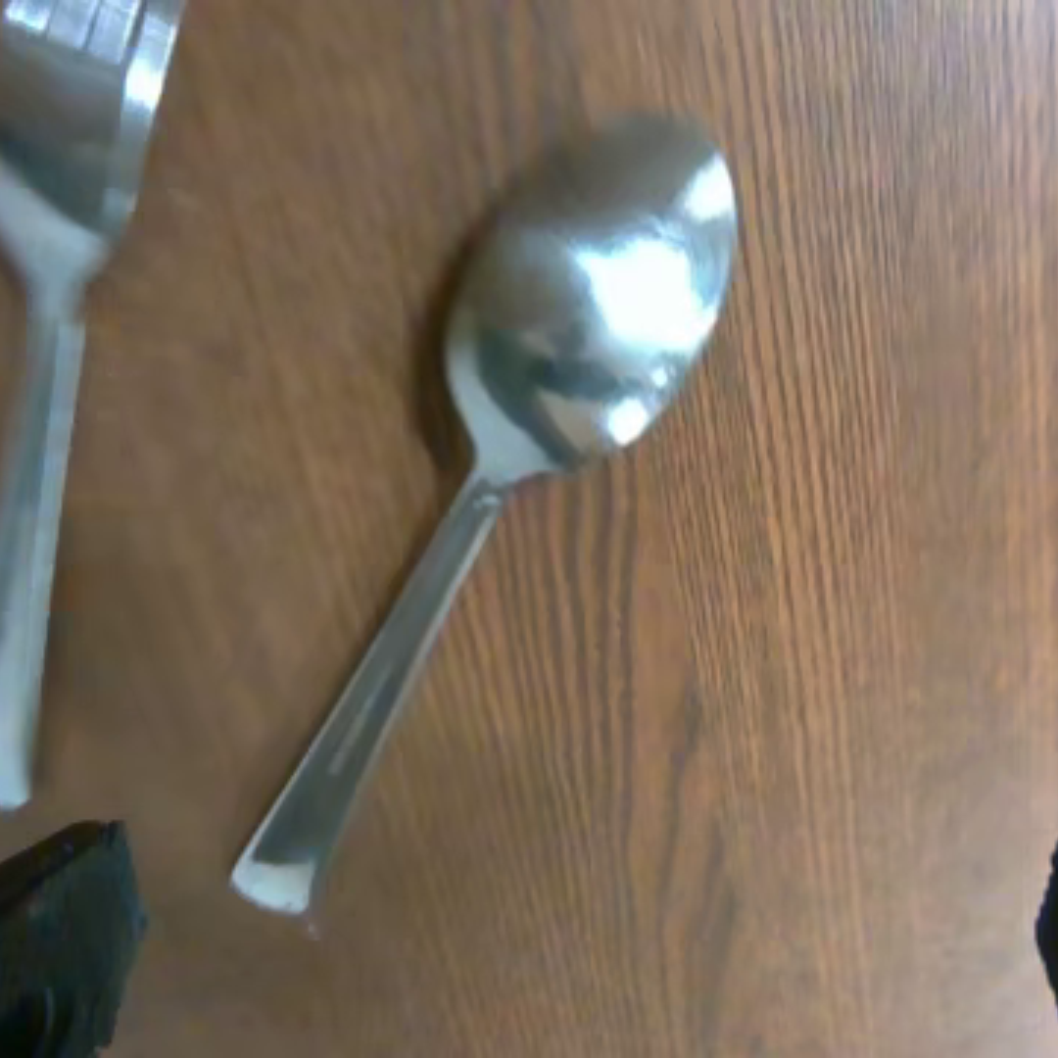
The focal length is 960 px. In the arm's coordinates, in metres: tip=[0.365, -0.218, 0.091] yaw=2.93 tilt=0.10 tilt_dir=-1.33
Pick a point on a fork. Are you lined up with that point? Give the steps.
Fork: pixel (77, 48)
Where the gripper would land: (607, 537)
Gap right in the picture ≈ -0.090 m
Gap up in the picture ≈ 0.087 m
Picture right, in the arm's axes = (cos(yaw), sin(yaw)) = (cos(2.93), sin(2.93)) = (-0.978, 0.210)
Picture up, in the arm's axes = (-sin(yaw), cos(yaw)) = (-0.210, -0.978)
Move = gap right × picture right + gap up × picture up = -0.090 × (-0.978, 0.210) + 0.087 × (-0.210, -0.978) = (0.070, -0.104) m
Target = tip + move = (0.365, -0.218) + (0.070, -0.104) = (0.435, -0.322) m
Length of the move = √(0.070² + (-0.104)²) = 0.125 m
Lined up (within 0.02 m)? 0.125 ≥ 0.02, so no
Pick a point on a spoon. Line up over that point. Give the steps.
Spoon: pixel (586, 307)
Where the gripper would land: (607, 537)
Gap right in the picture ≈ -0.005 m
Gap up in the picture ≈ 0.045 m
Picture right, in the arm's axes = (cos(yaw), sin(yaw)) = (cos(2.93), sin(2.93)) = (-0.978, 0.210)
Picture up, in the arm's axes = (-sin(yaw), cos(yaw)) = (-0.210, -0.978)
Move = gap right × picture right + gap up × picture up = -0.005 × (-0.978, 0.210) + 0.045 × (-0.210, -0.978) = (-0.005, -0.045) m
Target = tip + move = (0.365, -0.218) + (-0.005, -0.045) = (0.360, -0.263) m
Length of the move = √((-0.005)² + (-0.045)²) = 0.045 m
Lined up already (within 0.02 m)? 0.045 ≥ 0.02, so no
